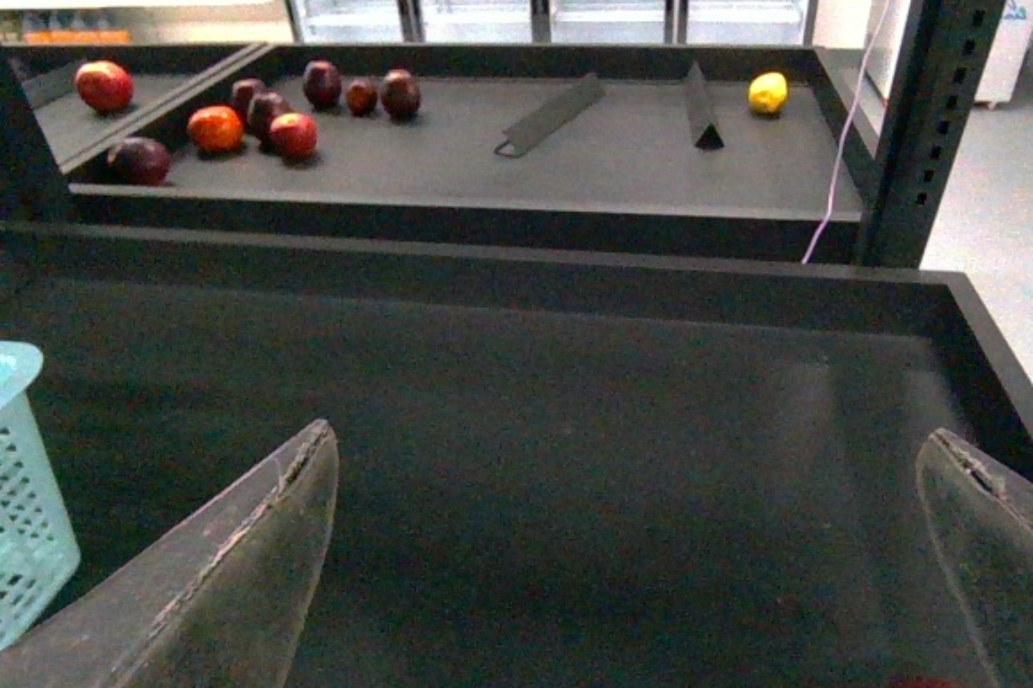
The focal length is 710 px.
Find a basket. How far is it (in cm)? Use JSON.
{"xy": [38, 541], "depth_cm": 49.2}
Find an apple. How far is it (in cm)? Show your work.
Location: (104, 84)
Edge pixels: (104, 61), (104, 112)
Apparent size = 112 - 61 = 51 px
Actual size: about 10.3 cm
Distance from the camera = focal length * actual size / apparent size = 710 * 10.3 / 51 = 143.4 cm
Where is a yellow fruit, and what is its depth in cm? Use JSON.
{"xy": [768, 89], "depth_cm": 130.1}
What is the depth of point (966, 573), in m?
0.09
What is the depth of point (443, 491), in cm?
60.9
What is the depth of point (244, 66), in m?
1.43
